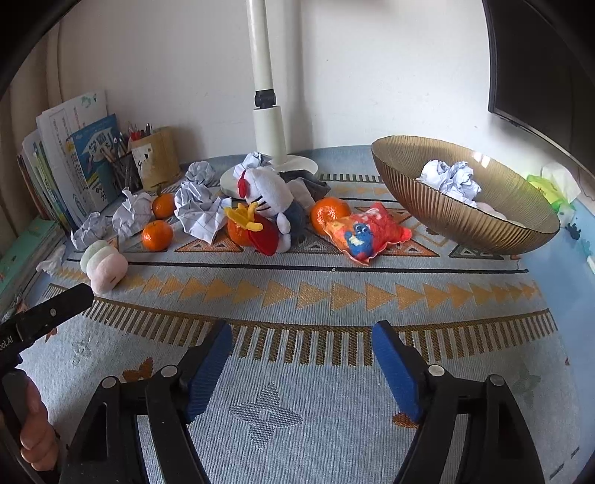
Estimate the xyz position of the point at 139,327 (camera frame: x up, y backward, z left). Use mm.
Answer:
(-56, -162, 142)

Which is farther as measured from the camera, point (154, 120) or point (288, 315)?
point (154, 120)

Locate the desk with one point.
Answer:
[558,298]

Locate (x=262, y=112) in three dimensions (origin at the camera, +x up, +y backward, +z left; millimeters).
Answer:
(230, -292, 57)

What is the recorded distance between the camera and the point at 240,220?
183mm

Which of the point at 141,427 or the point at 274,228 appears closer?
the point at 141,427

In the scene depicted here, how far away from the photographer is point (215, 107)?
0.35 meters

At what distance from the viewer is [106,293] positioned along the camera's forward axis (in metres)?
0.19

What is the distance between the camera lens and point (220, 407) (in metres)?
0.12

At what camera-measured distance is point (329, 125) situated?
366 millimetres

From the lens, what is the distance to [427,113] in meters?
0.31

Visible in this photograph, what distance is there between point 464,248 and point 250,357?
0.785 feet

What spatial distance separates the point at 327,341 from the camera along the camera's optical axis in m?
0.15

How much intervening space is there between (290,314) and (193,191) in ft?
0.65

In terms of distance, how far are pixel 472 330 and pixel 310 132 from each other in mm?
400

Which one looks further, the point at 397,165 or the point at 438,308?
the point at 397,165

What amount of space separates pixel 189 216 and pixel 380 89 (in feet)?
1.23

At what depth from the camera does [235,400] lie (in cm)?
12.2
